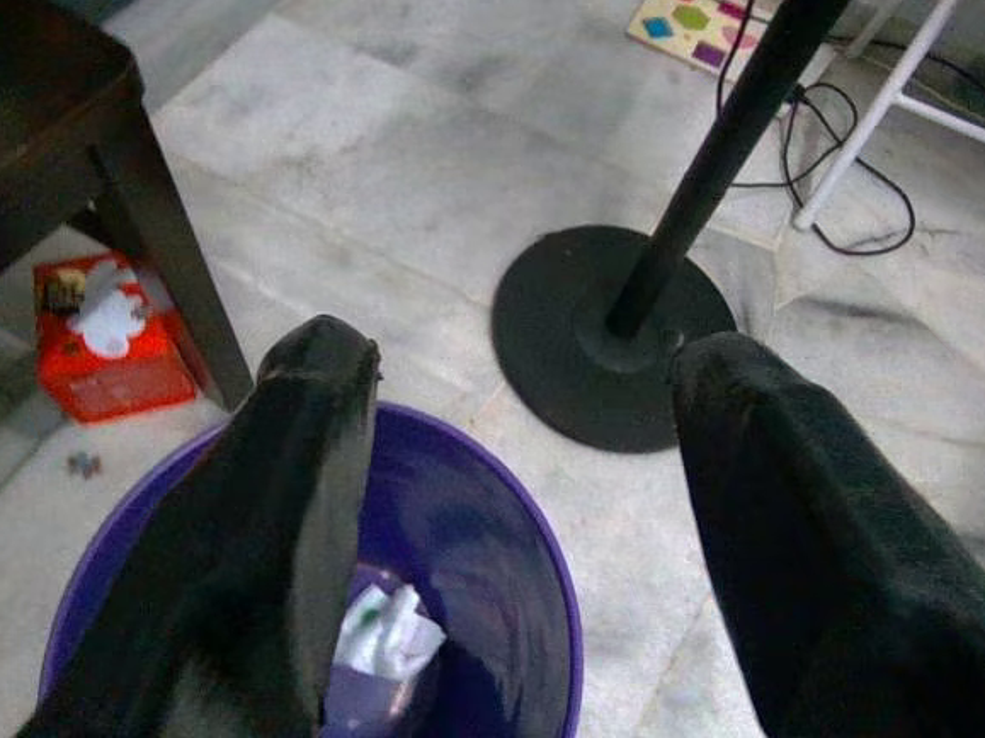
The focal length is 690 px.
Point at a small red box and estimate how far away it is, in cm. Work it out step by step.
Position in the image: (109, 356)
Edge pixels: (89, 258), (124, 414)
Span in pixels = √((124 - 89)² + (414 - 258)²) = 160 px
Real span ≈ 15.4 cm
Depth = focal length · real span / span in pixels = 690 · 15.4 / 160 = 66.4 cm
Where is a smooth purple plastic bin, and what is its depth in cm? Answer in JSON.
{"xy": [453, 526], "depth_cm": 50.9}
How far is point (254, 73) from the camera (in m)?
0.913
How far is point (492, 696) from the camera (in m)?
0.498
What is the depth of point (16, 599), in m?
0.616
